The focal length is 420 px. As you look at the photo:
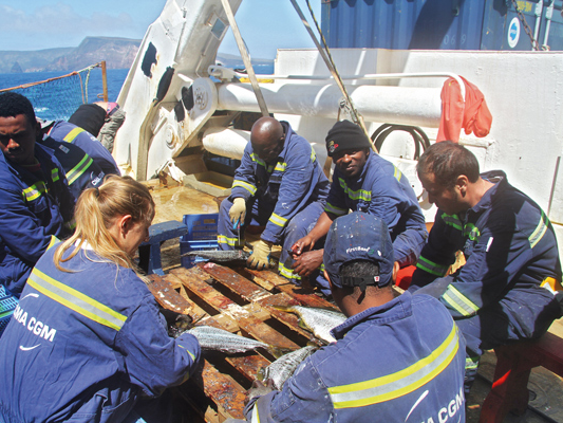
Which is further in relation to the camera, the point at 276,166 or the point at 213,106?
the point at 213,106

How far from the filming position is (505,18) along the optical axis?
6.25 m

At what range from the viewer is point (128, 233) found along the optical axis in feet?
5.58

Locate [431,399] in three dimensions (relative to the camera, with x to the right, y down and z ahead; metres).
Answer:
(0.41, 0.52, 1.15)

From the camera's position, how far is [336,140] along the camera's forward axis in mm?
3003

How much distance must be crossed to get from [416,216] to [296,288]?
103 cm

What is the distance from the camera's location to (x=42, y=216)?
261 centimetres

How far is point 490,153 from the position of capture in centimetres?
420

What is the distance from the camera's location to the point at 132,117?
671 centimetres

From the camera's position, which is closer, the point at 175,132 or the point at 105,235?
the point at 105,235

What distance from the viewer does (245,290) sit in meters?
2.81

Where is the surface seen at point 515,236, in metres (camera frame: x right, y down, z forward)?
(1.08, 0.11, 1.92)

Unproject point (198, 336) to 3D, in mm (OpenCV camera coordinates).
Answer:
(-414, 621, 2058)

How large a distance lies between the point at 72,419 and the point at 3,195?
150 cm

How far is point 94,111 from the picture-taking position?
4.24 metres

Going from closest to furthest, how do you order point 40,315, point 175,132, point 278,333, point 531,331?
1. point 40,315
2. point 531,331
3. point 278,333
4. point 175,132

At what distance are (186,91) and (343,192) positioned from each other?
3589mm

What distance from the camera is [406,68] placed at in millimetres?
4869

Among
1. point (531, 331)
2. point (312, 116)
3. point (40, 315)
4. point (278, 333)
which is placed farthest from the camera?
point (312, 116)

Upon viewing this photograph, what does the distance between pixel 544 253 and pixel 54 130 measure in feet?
11.4

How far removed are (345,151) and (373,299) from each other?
5.80ft

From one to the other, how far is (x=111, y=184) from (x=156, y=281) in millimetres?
1303
